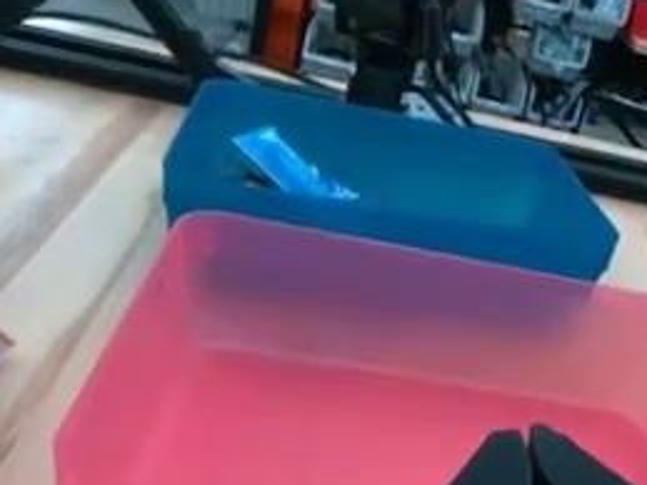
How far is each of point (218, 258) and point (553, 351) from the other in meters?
0.173

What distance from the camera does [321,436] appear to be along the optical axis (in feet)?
1.171

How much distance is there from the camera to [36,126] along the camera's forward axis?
62.2cm

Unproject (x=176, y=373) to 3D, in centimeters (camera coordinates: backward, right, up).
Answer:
(-37.3, -6.5, -6.0)

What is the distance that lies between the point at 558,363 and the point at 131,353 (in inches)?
8.52

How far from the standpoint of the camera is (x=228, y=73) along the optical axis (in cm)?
71.8

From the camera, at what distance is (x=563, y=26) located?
6.719ft

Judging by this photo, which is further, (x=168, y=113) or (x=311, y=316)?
(x=168, y=113)

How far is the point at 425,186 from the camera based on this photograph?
600 millimetres

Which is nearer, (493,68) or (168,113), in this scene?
(168,113)

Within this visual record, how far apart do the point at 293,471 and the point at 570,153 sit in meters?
0.530

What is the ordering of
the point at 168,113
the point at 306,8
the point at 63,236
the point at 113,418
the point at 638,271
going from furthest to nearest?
the point at 306,8 → the point at 168,113 → the point at 638,271 → the point at 63,236 → the point at 113,418

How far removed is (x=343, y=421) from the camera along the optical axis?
369 mm

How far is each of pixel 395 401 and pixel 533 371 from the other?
0.077 meters

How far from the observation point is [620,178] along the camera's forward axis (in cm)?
73.1

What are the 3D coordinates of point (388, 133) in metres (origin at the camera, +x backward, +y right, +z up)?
(-0.586, 0.049, 0.076)

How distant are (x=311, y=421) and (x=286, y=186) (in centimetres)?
17.4

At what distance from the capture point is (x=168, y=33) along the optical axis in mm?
702

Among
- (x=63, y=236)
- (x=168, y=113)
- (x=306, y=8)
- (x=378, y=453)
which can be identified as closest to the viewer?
(x=378, y=453)

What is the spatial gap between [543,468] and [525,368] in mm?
335

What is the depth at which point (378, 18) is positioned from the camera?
669mm

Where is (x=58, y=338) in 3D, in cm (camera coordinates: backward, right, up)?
(-39.8, -12.2, -4.6)

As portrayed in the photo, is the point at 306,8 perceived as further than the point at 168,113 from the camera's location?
Yes
